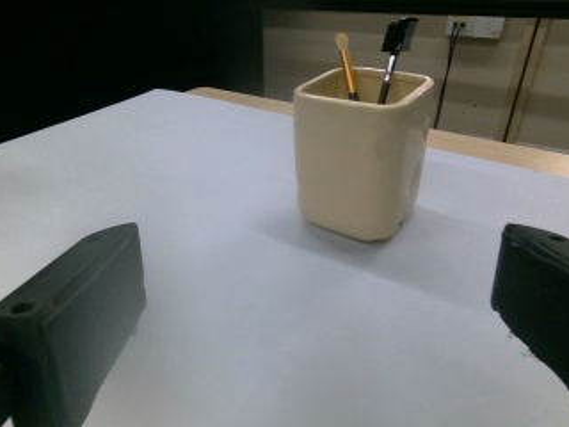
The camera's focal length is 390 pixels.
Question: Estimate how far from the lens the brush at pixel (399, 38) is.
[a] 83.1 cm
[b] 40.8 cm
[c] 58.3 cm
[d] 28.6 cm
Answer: [d] 28.6 cm

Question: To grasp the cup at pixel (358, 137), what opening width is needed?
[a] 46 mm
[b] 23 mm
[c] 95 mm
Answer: [c] 95 mm

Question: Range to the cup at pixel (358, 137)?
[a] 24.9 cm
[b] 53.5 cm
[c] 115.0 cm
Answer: [a] 24.9 cm

